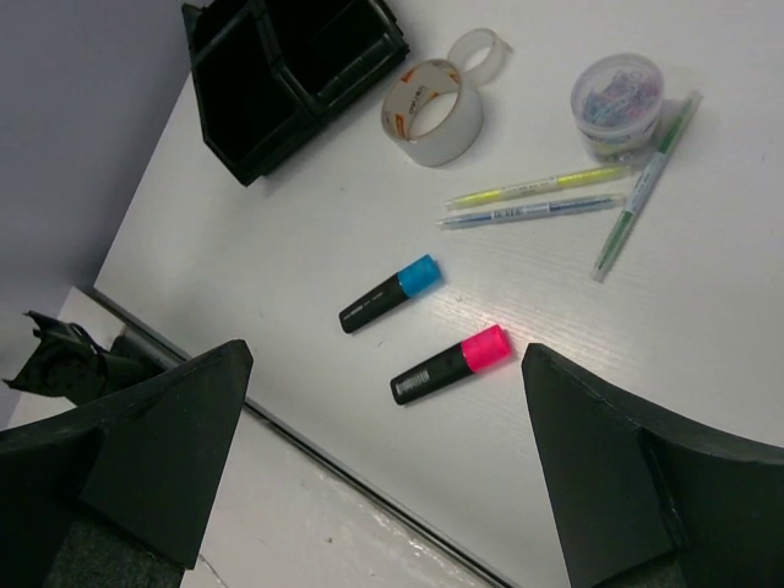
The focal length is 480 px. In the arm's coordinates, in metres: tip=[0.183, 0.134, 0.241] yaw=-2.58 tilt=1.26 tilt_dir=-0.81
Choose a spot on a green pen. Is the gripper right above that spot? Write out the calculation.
Green pen: pixel (646, 183)
Going straight down, the gripper lands at: (571, 410)
Offset right in the picture ≈ 0.070 m
Offset up in the picture ≈ 0.152 m
Picture right, in the arm's axes = (cos(yaw), sin(yaw)) = (cos(-2.58), sin(-2.58)) = (-0.846, -0.533)
Picture up, in the arm's axes = (-sin(yaw), cos(yaw)) = (0.533, -0.846)
Move = offset right · picture right + offset up · picture up = 0.070 · (-0.846, -0.533) + 0.152 · (0.533, -0.846) = (0.022, -0.166) m
Target = tip + move = (0.183, 0.134) + (0.022, -0.166) = (0.205, -0.032) m
Length of the move = √(0.022² + (-0.166)²) = 0.167 m
Lined up (within 0.02 m)? 0.167 ≥ 0.02, so no
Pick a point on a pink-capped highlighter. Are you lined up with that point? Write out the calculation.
Pink-capped highlighter: pixel (483, 349)
Going straight down, the gripper lands at: (571, 410)
Offset right in the picture ≈ -0.057 m
Offset up in the picture ≈ 0.045 m
Picture right, in the arm's axes = (cos(yaw), sin(yaw)) = (cos(-2.58), sin(-2.58)) = (-0.846, -0.533)
Picture up, in the arm's axes = (-sin(yaw), cos(yaw)) = (0.533, -0.846)
Move = offset right · picture right + offset up · picture up = -0.057 · (-0.846, -0.533) + 0.045 · (0.533, -0.846) = (0.072, -0.008) m
Target = tip + move = (0.183, 0.134) + (0.072, -0.008) = (0.255, 0.126) m
Length of the move = √(0.072² + (-0.008)²) = 0.072 m
Lined up (within 0.02 m)? 0.072 ≥ 0.02, so no
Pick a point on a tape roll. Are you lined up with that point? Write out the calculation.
Tape roll: pixel (434, 79)
Going straight down, the gripper lands at: (571, 410)
Offset right in the picture ≈ -0.085 m
Offset up in the picture ≈ 0.304 m
Picture right, in the arm's axes = (cos(yaw), sin(yaw)) = (cos(-2.58), sin(-2.58)) = (-0.846, -0.533)
Picture up, in the arm's axes = (-sin(yaw), cos(yaw)) = (0.533, -0.846)
Move = offset right · picture right + offset up · picture up = -0.085 · (-0.846, -0.533) + 0.304 · (0.533, -0.846) = (0.234, -0.212) m
Target = tip + move = (0.183, 0.134) + (0.234, -0.212) = (0.417, -0.078) m
Length of the move = √(0.234² + (-0.212)²) = 0.316 m
Lined up (within 0.02 m)? 0.316 ≥ 0.02, so no
